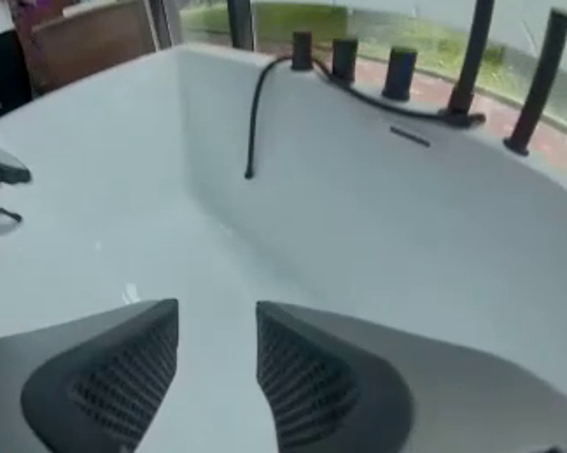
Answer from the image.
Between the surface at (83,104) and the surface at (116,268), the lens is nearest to the surface at (83,104).
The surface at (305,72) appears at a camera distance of 44.1 cm.
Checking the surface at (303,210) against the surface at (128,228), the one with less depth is the surface at (303,210).
